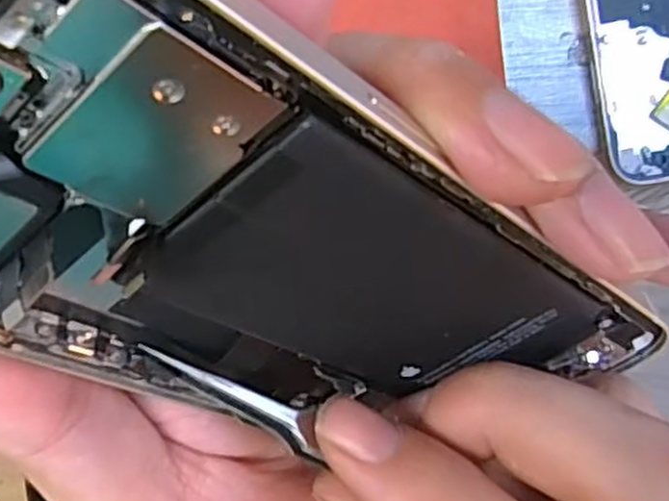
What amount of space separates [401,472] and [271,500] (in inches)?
1.33

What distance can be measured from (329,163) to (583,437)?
0.219ft

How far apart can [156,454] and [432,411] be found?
0.053 meters

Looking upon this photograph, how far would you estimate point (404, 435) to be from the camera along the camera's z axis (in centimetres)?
14.1

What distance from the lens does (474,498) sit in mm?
132

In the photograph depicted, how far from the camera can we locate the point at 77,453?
13.5 centimetres

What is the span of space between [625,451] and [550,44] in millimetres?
164

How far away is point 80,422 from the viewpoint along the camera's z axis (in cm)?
13.5

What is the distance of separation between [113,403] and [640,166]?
192 millimetres

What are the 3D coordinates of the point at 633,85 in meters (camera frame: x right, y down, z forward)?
(0.102, -0.057, 0.253)

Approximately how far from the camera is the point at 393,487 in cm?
13.3

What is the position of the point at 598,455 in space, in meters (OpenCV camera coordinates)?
(0.044, 0.034, 0.130)

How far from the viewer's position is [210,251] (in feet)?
0.373

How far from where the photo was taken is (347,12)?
0.212 metres

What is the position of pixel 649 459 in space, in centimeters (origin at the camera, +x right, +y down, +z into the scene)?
(5.2, 3.4, 12.8)

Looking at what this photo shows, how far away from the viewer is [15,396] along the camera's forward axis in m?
0.125

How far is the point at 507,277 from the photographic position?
0.136 m
